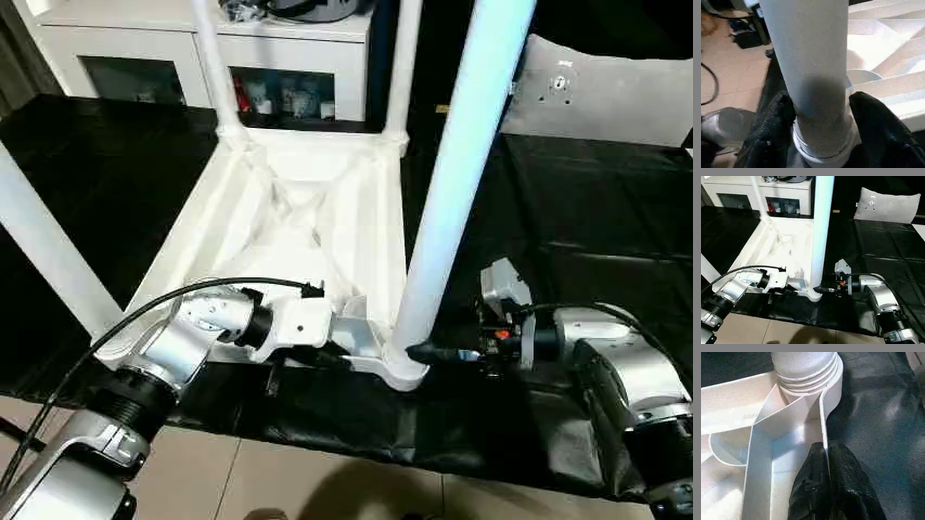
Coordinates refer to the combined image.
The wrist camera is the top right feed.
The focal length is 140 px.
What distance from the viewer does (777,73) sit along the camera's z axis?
0.287 metres

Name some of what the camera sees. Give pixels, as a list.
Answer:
- dark cable (716, 85)

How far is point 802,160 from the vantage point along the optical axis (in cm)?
15.3
